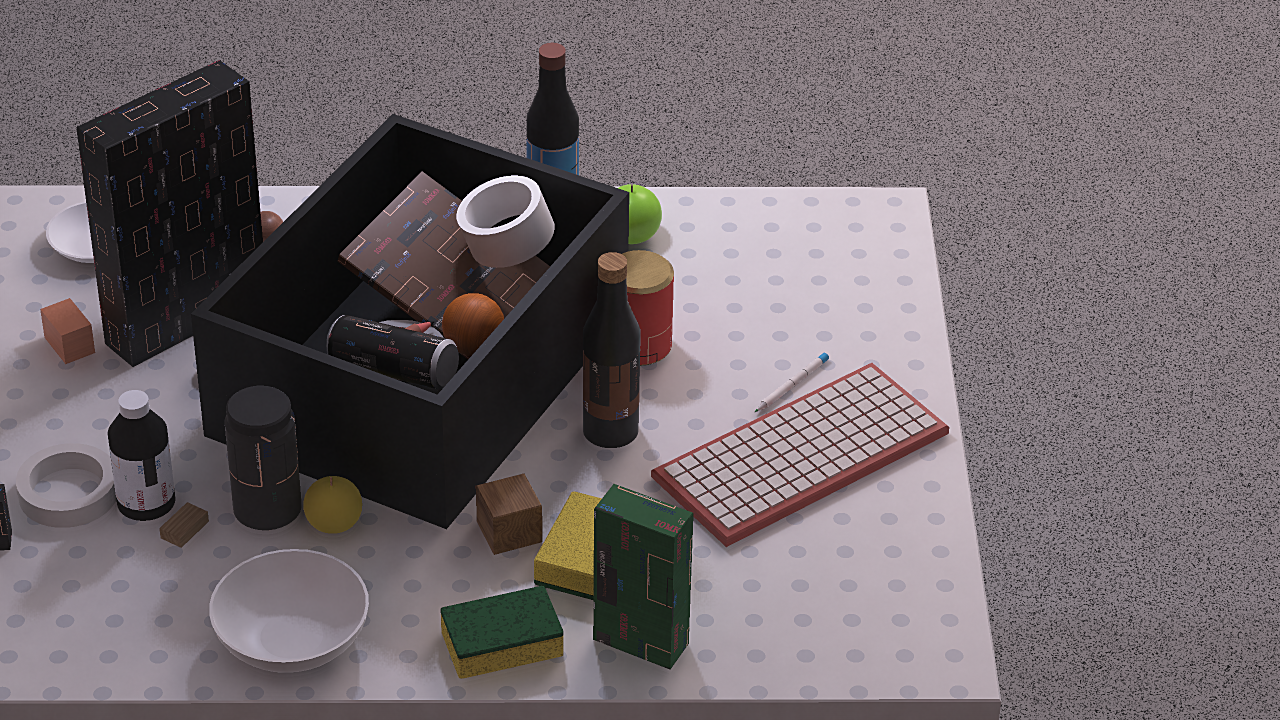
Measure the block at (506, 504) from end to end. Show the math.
Physical size ≈ 7.3 cm
Edge pixels: (500, 479), (518, 548)
Size in pixels = √((518 − 500)² + (548 − 479)²) = 71 px
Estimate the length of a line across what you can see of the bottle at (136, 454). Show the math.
Physical size ≈ 5.8 cm
Edge pixels: (111, 458), (169, 451)
Size in pixels = √((169 − 111)² + (458 − 451)²) = 58 px
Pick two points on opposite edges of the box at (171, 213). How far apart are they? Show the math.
Physical size ≈ 19.6 cm
Edge pixels: (89, 225), (259, 202)
Size in pixels = √((259 − 89)² + (225 − 202)²) = 172 px
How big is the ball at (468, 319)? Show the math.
Physical size ≈ 5.8 cm
Edge pixels: (452, 339), (488, 298)
Size in pixels = √((488 − 452)² + (339 − 298)²) = 55 px
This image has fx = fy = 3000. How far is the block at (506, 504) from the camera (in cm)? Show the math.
Distance from the camera = focal length × physical size ÷ size in pixels = 3000 × 7.3 ÷ 71 = 308.5 cm
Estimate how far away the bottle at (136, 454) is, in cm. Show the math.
Distance from the camera = focal length × physical size ÷ size in pixels = 3000 × 5.8 ÷ 58 = 300.0 cm
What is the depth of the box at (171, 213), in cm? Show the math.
Distance from the camera = focal length × physical size ÷ size in pixels = 3000 × 19.6 ÷ 172 = 341.9 cm
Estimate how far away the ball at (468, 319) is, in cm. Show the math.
Distance from the camera = focal length × physical size ÷ size in pixels = 3000 × 5.8 ÷ 55 = 316.4 cm
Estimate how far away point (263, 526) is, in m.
3.084
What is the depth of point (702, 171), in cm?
476.5
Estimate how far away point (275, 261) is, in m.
3.197
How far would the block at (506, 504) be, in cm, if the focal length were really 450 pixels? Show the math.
Distance from the camera = focal length × physical size ÷ size in pixels = 450 × 7.3 ÷ 71 = 46.3 cm
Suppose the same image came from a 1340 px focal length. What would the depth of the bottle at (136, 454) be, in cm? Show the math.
Distance from the camera = focal length × physical size ÷ size in pixels = 1340 × 5.8 ÷ 58 = 134.0 cm
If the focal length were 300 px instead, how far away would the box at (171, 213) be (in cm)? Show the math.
Distance from the camera = focal length × physical size ÷ size in pixels = 300 × 19.6 ÷ 172 = 34.2 cm
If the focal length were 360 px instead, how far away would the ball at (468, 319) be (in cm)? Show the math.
Distance from the camera = focal length × physical size ÷ size in pixels = 360 × 5.8 ÷ 55 = 38.0 cm
